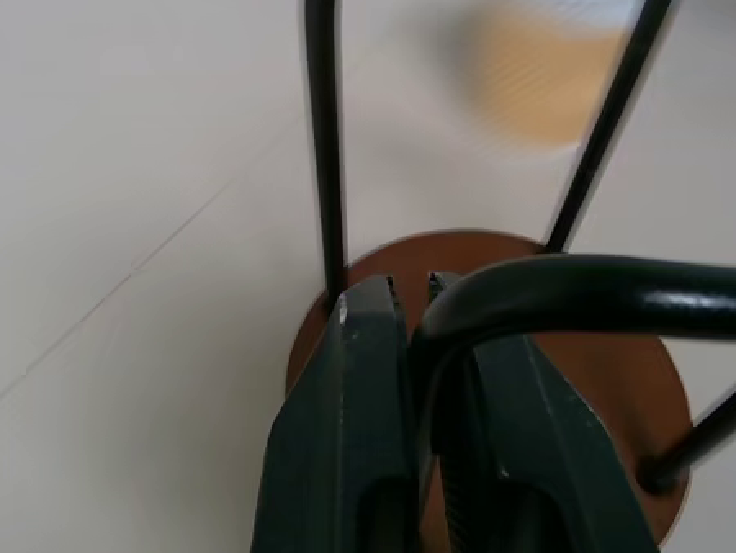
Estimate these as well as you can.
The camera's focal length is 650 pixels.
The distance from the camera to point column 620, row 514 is 61 mm.
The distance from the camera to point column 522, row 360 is 72 mm.
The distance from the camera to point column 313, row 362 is 74 mm.
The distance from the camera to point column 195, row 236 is 249 mm.
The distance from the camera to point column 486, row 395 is 67 mm.
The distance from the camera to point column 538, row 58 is 247 mm.
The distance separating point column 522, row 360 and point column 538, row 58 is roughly 204 mm.
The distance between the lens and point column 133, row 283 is 236 mm.
